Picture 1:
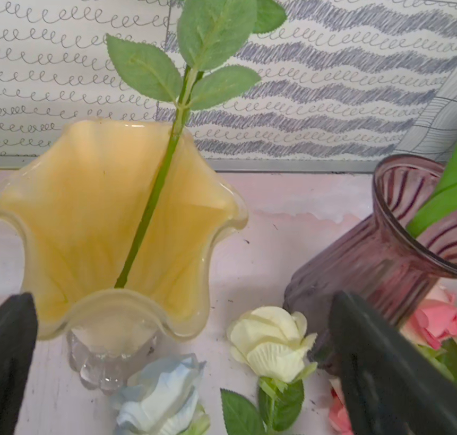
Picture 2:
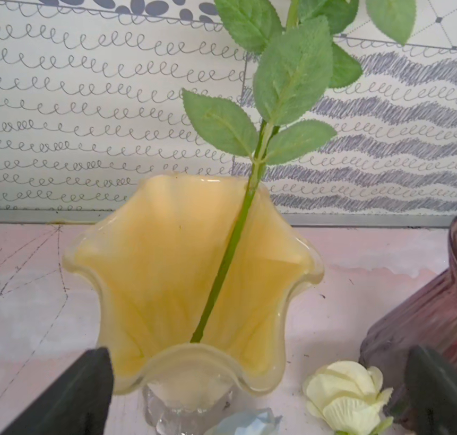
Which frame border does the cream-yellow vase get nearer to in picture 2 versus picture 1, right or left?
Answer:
Right
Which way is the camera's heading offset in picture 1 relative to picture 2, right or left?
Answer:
Right
